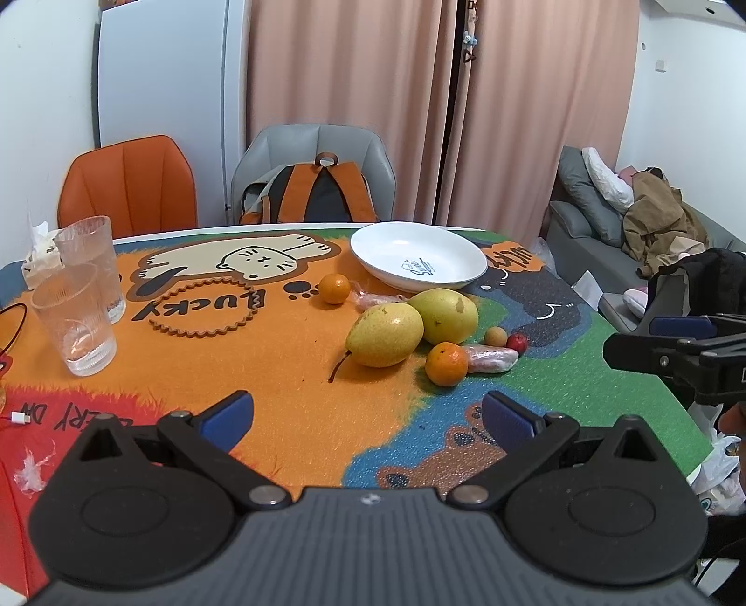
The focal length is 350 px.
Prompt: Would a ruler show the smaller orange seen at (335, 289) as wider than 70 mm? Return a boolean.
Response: False

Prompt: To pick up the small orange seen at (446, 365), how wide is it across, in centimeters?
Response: My estimate is 4.2 cm.

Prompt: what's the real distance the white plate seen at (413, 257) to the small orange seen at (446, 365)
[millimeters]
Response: ~274 mm

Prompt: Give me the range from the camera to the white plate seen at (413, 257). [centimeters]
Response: It's roughly 55.9 cm from the lens.

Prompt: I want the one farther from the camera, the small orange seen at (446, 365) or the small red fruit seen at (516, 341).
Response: The small red fruit is more distant.

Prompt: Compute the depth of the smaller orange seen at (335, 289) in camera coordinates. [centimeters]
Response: It's roughly 42.4 cm from the lens.

